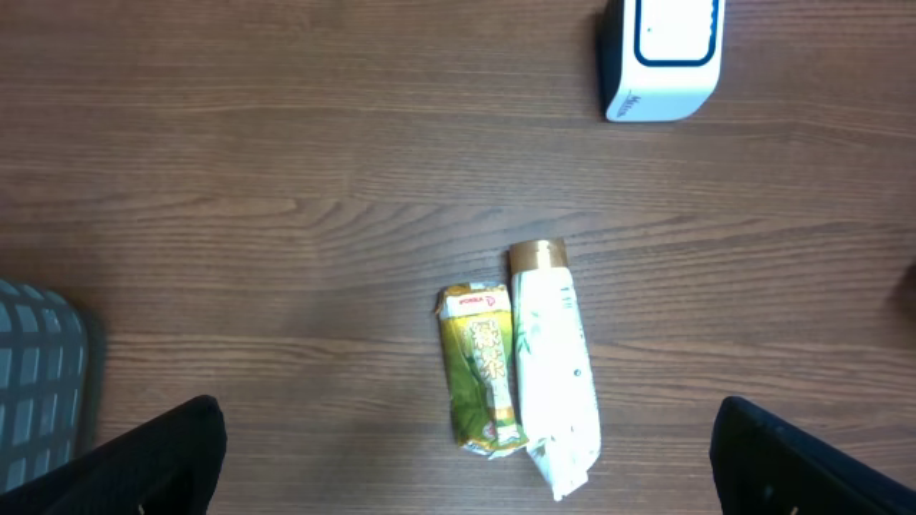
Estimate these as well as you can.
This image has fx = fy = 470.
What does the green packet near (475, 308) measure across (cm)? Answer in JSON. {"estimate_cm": 5.5}
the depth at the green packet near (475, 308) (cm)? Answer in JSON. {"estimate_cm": 37.3}
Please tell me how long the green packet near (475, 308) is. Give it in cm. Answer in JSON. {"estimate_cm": 13.6}
